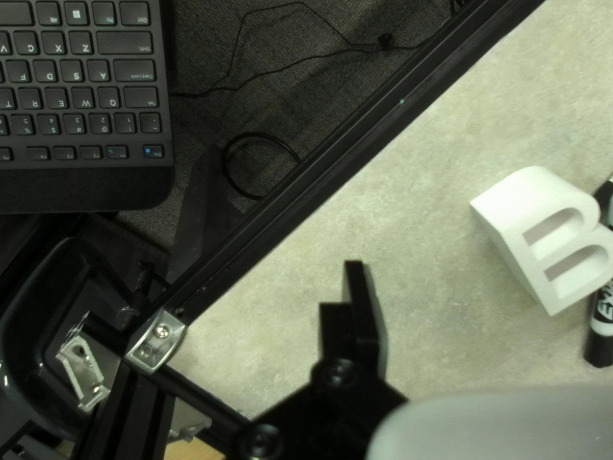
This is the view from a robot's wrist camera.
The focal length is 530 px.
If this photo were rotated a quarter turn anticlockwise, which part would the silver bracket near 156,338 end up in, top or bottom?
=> Bottom.
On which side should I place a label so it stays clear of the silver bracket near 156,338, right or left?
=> Right.
